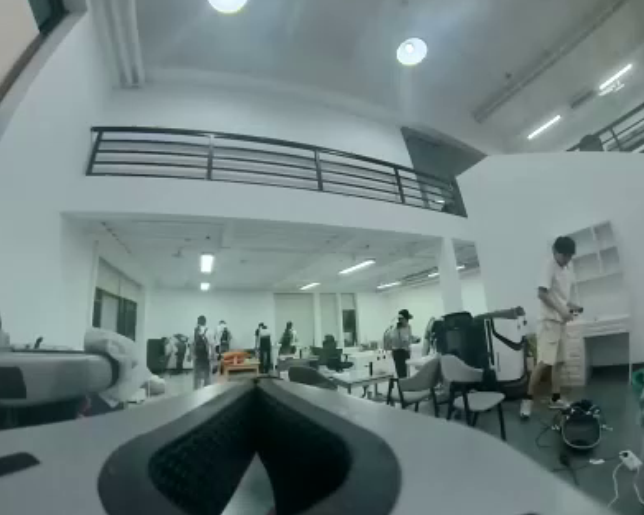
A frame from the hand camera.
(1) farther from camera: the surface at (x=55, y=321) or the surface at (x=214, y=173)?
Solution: the surface at (x=214, y=173)
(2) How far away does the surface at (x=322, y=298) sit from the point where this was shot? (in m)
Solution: ~8.30 meters
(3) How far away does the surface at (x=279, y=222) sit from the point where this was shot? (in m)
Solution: ~3.49 meters
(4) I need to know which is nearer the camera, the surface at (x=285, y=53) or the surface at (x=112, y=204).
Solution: the surface at (x=112, y=204)
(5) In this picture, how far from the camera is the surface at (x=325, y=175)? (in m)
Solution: ~4.39 meters
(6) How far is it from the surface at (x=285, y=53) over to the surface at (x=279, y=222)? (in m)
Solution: ~3.93 meters
